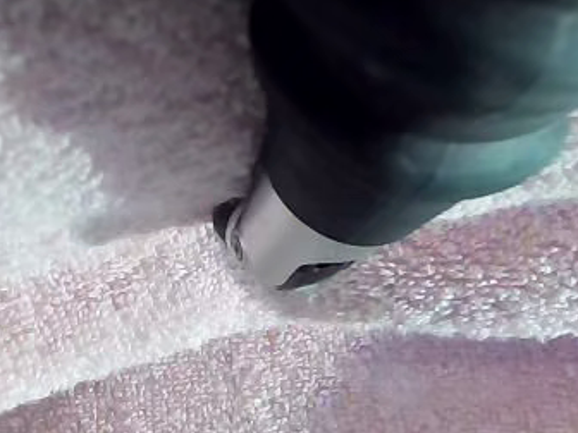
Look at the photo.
deeper of the spot at pixel (442, 292) and the spot at pixel (312, 35): The spot at pixel (442, 292)
viewer distance to the spot at pixel (362, 279): 0.122 metres
the spot at pixel (122, 155) distance to camera: 0.094 metres
lens-to-spot at pixel (468, 76) distance: 0.056 metres
distance camera to the spot at pixel (467, 117): 0.061 metres
